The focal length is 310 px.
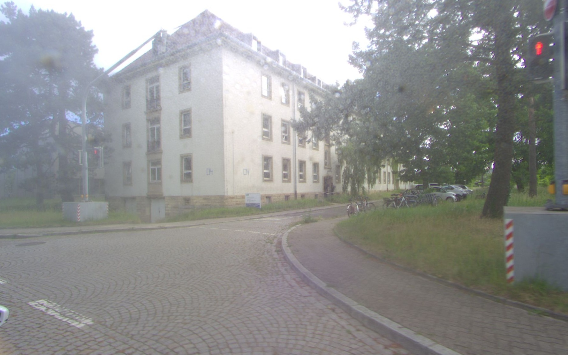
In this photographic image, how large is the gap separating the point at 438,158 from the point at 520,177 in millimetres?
21715

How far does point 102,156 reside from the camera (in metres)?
14.8

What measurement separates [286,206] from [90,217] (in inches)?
510

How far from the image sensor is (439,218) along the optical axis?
36.9 feet

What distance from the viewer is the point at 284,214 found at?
793 inches

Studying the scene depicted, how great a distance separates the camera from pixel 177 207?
25724mm

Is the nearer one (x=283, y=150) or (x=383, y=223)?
(x=383, y=223)

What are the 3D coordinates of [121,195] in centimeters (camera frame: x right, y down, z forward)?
(-1574, 167, 3047)

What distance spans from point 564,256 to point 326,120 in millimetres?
7975

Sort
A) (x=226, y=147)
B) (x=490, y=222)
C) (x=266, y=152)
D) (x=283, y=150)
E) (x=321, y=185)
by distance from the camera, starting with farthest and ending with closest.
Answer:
(x=321, y=185) → (x=283, y=150) → (x=266, y=152) → (x=226, y=147) → (x=490, y=222)

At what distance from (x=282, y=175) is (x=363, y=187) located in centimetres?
1450

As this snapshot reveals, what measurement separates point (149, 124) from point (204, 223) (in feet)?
54.6

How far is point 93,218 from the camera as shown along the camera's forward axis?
49.3 ft

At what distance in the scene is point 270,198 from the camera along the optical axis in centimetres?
2748

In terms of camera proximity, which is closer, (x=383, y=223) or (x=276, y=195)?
(x=383, y=223)

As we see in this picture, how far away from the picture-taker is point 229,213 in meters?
18.7

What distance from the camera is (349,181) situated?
37494 mm

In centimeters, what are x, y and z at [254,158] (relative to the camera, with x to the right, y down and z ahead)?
(-241, -146, 2570)

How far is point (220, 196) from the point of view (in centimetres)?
2301

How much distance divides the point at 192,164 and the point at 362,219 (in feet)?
56.9

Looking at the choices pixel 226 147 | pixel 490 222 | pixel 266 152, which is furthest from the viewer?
pixel 266 152

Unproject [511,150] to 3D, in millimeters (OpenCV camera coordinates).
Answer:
(7973, -916, 10957)

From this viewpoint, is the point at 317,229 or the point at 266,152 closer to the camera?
the point at 317,229
